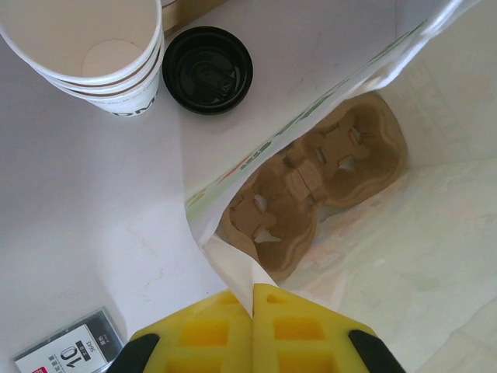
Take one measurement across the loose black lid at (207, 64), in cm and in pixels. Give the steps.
Physical span ≈ 9.0 cm
Endpoints: (207, 26), (207, 114)
Span in pixels = 114 − 26 = 88 px
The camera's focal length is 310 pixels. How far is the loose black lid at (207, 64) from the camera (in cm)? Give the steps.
Distance = focal length × physical span / span in pixels = 310 × 9.0 / 88 = 31.7 cm
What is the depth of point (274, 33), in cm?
34.5
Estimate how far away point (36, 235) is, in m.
0.29
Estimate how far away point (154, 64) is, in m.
0.21
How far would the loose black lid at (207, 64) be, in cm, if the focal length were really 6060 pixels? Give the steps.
Distance = focal length × physical span / span in pixels = 6060 × 9.0 / 88 = 619.8 cm
